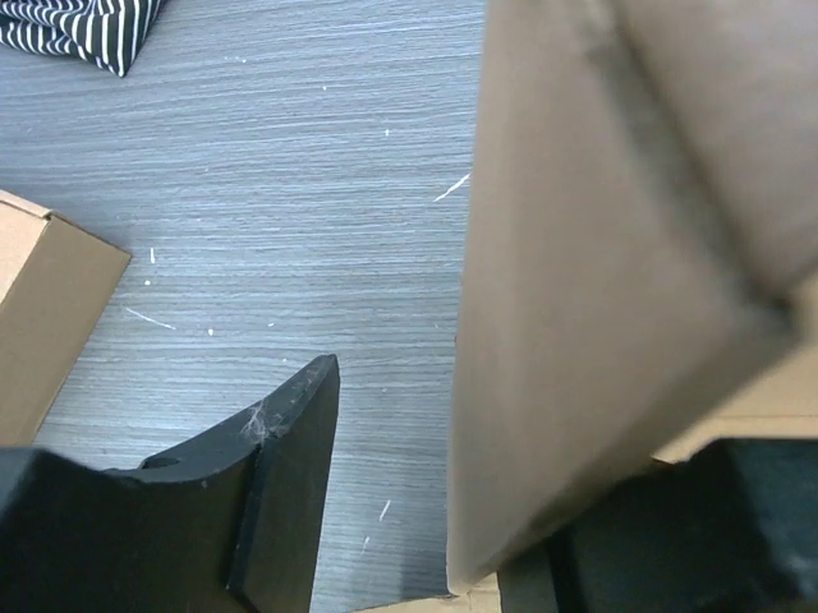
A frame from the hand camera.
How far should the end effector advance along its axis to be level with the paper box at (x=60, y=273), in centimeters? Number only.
9.9
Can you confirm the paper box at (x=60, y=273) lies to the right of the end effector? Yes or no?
no
